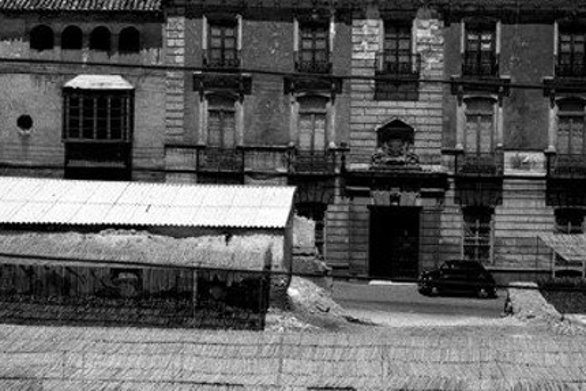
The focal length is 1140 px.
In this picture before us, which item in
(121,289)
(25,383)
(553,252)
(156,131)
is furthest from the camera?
(156,131)

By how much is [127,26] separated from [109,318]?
1760 centimetres

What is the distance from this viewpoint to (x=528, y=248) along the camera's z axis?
1424 inches

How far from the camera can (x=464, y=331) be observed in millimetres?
23704

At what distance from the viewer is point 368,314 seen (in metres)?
29.2

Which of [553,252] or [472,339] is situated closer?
[472,339]

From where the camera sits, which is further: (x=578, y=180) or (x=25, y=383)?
(x=578, y=180)

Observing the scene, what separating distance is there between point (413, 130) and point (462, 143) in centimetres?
162

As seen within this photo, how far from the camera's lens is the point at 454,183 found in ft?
119

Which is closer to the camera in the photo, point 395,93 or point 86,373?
point 86,373

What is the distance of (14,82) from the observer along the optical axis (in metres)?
38.0

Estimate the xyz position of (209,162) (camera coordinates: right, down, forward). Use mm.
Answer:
(-2694, -1054, 36858)

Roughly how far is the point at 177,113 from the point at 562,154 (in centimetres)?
1238

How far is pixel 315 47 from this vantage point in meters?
36.5

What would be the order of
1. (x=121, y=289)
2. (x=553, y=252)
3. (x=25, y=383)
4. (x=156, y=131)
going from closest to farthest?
(x=25, y=383) < (x=121, y=289) < (x=553, y=252) < (x=156, y=131)

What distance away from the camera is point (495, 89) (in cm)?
3624

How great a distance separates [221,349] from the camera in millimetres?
15714

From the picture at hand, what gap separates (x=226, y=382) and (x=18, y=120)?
985 inches

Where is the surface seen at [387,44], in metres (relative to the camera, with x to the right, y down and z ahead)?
(3.04, -4.85, 36.50)

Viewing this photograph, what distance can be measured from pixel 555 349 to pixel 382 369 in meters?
2.59

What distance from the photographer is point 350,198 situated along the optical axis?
3659 centimetres

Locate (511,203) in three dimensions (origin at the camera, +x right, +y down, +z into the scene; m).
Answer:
(6.91, 0.26, 36.14)

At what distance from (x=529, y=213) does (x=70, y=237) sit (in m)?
16.4
